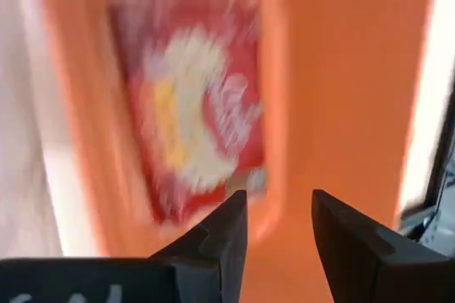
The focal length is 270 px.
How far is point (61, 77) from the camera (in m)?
0.168
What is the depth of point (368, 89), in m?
0.184
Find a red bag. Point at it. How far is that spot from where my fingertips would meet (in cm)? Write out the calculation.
Where the fingertips would meet: at (284, 199), depth ≈ 10.9 cm
Red bag: at (186, 39), depth ≈ 17.8 cm
Forward = object depth - fingertip depth = 17.8 - 10.9 = 6.9 cm
Right of the fingertips ≈ -5.7 cm
Down from the fingertips ≈ -9.3 cm
Straight-line distance = √(forward² + right² + down²) = √(6.9² + (-5.7)² + (-9.3)²) = 12.9 cm
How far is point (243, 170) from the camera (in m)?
0.233
